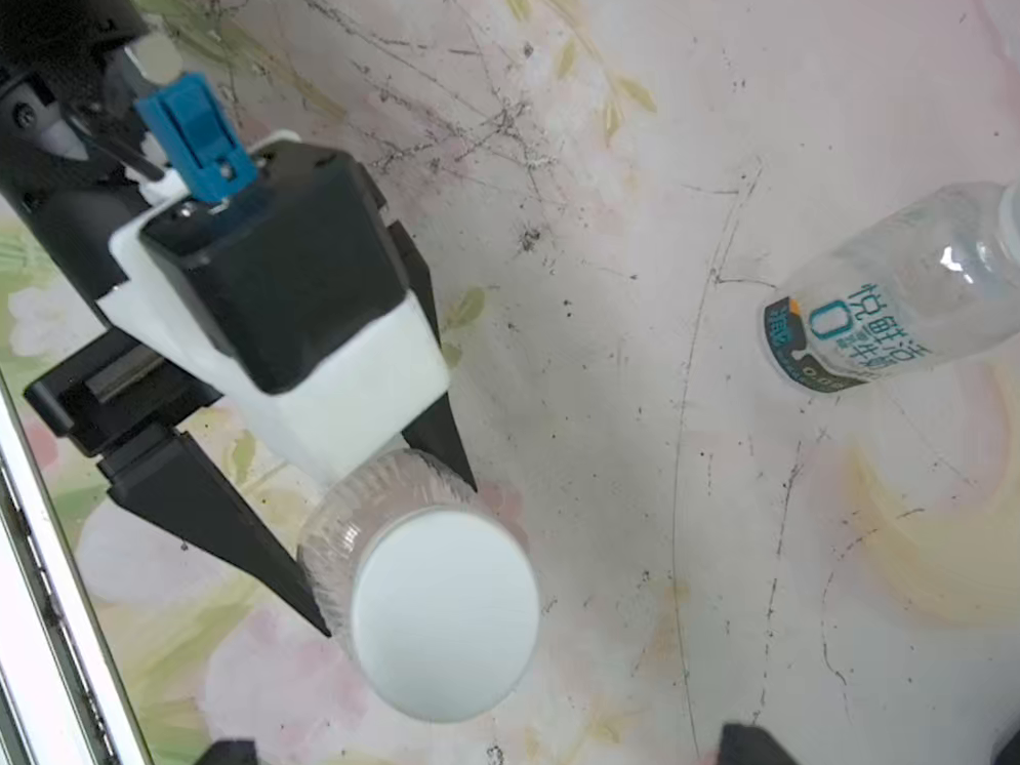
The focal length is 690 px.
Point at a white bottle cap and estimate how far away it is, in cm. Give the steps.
Position in the image: (444, 616)
Edge pixels: (349, 613), (539, 617)
Span in pixels = √((539 − 349)² + (617 − 613)²) = 190 px
True span ≈ 3.9 cm
Distance = focal length × true span ÷ span in pixels = 690 × 3.9 ÷ 190 = 14.2 cm
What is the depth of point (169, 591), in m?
0.324
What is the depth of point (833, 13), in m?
0.453
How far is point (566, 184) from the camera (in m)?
0.397
